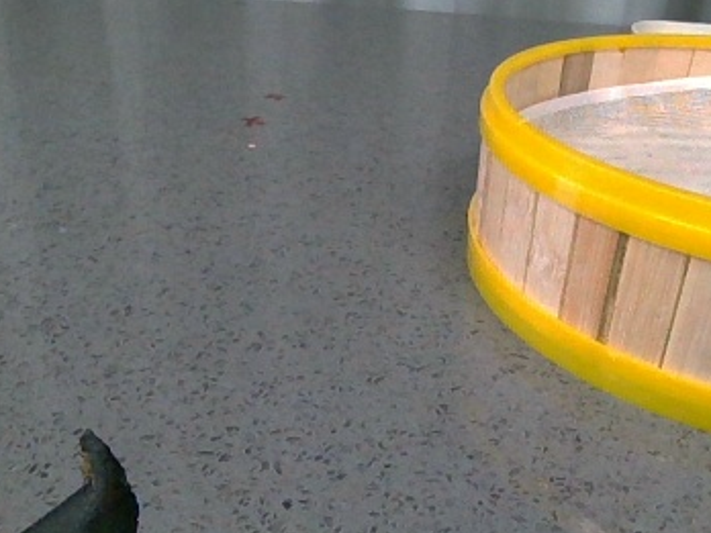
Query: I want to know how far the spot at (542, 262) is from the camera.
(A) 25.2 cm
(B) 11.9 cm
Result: A
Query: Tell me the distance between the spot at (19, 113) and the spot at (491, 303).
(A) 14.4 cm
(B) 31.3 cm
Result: B
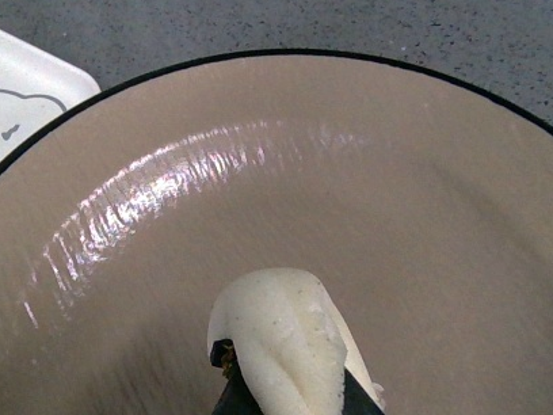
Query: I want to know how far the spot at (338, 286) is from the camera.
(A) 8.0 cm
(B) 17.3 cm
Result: B
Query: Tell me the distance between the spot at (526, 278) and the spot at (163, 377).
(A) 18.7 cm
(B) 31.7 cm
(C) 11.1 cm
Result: C
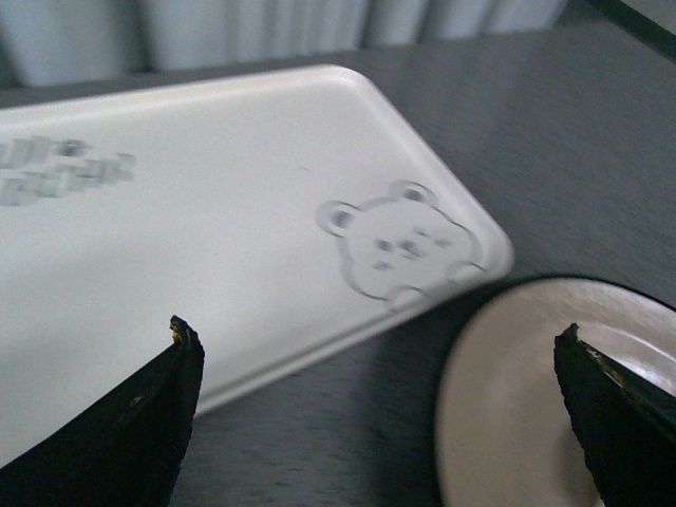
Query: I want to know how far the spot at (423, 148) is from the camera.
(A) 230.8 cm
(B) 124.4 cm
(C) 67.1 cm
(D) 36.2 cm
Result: D
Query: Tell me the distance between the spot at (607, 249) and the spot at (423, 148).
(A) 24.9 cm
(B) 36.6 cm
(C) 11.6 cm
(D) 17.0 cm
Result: D
